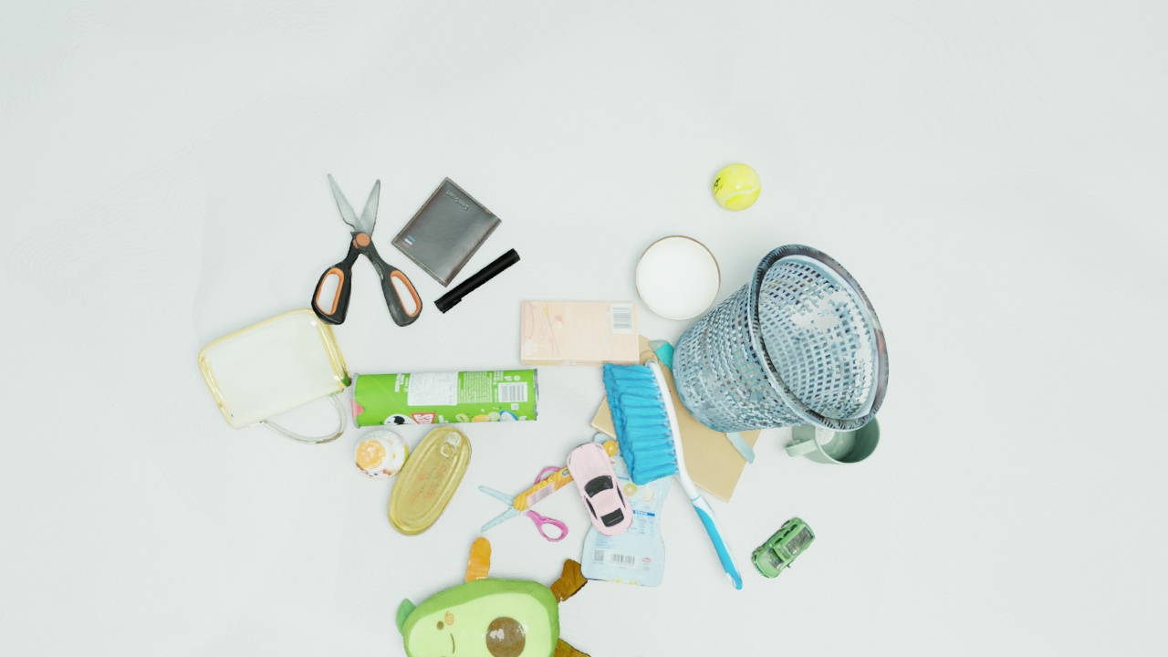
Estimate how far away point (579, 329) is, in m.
1.106
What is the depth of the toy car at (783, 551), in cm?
110.3
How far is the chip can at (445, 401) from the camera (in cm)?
108.3
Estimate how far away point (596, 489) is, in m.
1.038
